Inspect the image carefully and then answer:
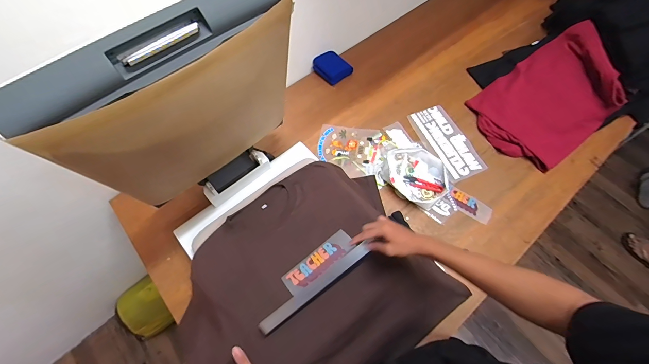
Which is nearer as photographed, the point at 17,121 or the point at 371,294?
the point at 17,121

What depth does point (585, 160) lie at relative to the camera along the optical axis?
966 mm

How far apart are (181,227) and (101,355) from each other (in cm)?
113.0

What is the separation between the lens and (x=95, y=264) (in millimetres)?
1478

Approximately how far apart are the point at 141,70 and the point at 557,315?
0.690 m

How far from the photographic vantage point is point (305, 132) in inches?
39.02

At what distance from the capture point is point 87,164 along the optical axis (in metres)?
0.439

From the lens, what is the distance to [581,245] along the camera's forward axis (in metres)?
1.615

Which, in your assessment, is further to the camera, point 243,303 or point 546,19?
point 546,19

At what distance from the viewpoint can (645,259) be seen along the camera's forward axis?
1601 millimetres

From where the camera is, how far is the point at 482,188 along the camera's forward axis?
2.901ft

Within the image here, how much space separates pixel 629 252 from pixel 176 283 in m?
2.247

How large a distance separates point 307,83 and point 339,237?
608mm

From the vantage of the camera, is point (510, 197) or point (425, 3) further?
point (425, 3)

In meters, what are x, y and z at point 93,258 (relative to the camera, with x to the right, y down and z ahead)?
(-1.154, 0.385, 1.475)

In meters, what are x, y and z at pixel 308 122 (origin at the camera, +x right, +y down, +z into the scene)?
(-0.055, -0.205, 1.006)

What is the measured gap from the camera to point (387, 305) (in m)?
0.703

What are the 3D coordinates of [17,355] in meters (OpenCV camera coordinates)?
(-1.352, 0.765, 1.299)

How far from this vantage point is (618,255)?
1607mm

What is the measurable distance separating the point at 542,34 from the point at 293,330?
1.436 meters

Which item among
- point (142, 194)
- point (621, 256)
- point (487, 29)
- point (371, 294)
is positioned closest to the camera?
point (142, 194)

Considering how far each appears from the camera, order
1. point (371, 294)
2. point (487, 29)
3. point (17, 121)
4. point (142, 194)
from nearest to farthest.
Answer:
point (17, 121)
point (142, 194)
point (371, 294)
point (487, 29)

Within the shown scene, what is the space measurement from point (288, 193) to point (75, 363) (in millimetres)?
1431
